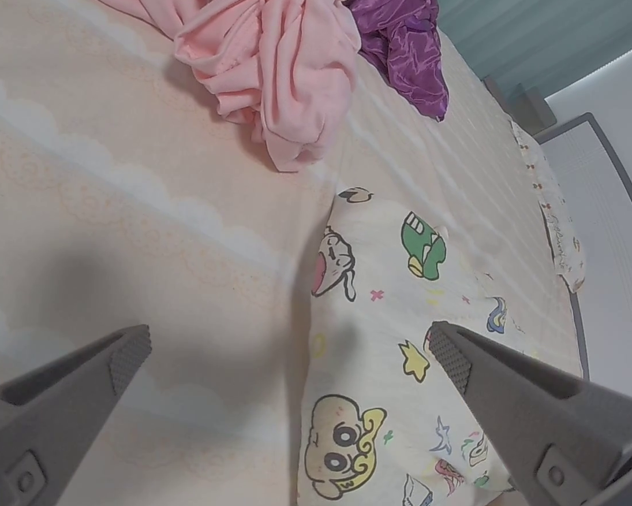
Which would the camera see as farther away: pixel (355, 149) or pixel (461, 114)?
pixel (461, 114)

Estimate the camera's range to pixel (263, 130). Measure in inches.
5.6 in

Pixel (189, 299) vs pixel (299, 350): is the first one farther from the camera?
no

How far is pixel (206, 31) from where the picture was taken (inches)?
4.7 in

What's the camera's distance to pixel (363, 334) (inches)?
5.5 in

